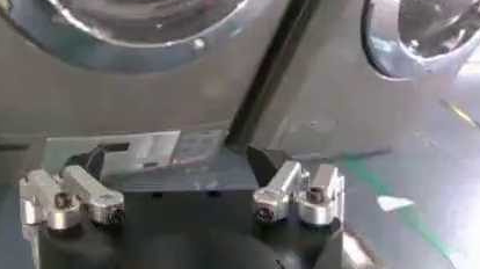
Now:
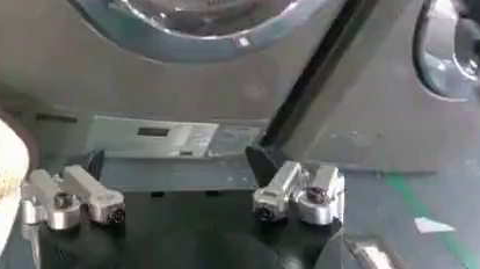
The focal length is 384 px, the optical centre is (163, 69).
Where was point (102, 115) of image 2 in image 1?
[56, 137]
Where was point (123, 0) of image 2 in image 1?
[63, 13]
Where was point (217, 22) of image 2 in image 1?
[169, 27]
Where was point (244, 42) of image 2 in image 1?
[199, 44]
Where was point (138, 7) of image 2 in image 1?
[82, 19]
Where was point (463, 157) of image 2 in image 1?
[413, 132]
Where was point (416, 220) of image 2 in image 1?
[379, 199]
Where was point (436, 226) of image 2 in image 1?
[397, 203]
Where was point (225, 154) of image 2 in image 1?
[190, 161]
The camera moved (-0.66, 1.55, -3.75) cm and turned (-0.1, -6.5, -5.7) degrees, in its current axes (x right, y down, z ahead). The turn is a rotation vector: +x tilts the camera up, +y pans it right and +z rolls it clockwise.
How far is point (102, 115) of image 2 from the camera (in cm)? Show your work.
Match in image 1: (56, 137)
Lens distortion: small
Corrected for the turn = (56, 137) rotated by (0.1, 6.5, 5.7) degrees = (96, 126)
Disparity in y = 126 - 115 = 11 px
Pixels from centre = 126 - 69 = 57 px
Depth = (focal length * move down - pixels from centre * move ahead) / disparity = (384 * 1.55 - 57 * (-3.75)) / 11 = (595.2 - (-213.75)) / 11 = 808.95 / 11 = 73.5 cm
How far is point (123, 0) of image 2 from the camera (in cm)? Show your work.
Match in image 1: (63, 13)
Lens distortion: small
Corrected for the turn = (63, 13) rotated by (0.1, 6.5, 5.7) degrees = (114, 6)
Disparity in x = 114 - 123 = -9 px, too small to triangulate
Estimated depth ~ 60.1 cm
